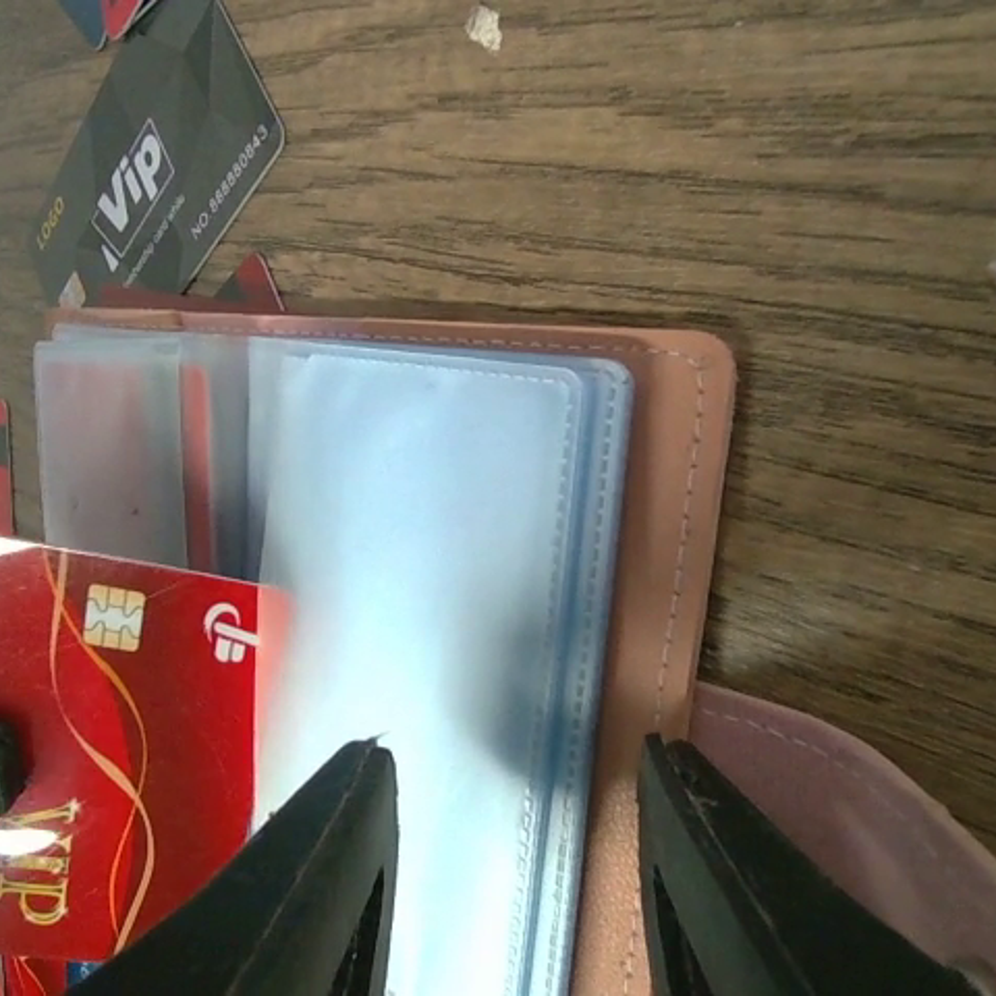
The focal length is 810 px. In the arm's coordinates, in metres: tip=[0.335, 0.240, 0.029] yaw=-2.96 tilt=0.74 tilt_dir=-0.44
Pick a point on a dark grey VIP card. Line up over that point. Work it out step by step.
Dark grey VIP card: at (179, 140)
Where the gripper would land: (546, 775)
Error right in the image ≈ -0.090 m
Error up in the image ≈ 0.101 m
Image right, in the arm's axes = (cos(yaw), sin(yaw)) = (cos(-2.96), sin(-2.96)) = (-0.984, -0.181)
Image up, in the arm's axes = (-sin(yaw), cos(yaw)) = (0.181, -0.984)
Move = error right * image right + error up * image up = -0.090 * (-0.984, -0.181) + 0.101 * (0.181, -0.984) = (0.107, -0.083) m
Goal = tip + move = (0.335, 0.240) + (0.107, -0.083) = (0.442, 0.157) m
Distance to move = sqrt(0.107^2 + (-0.083)^2) = 0.135 m
Already lined up (within 0.02 m)? 0.135 >= 0.02, so no
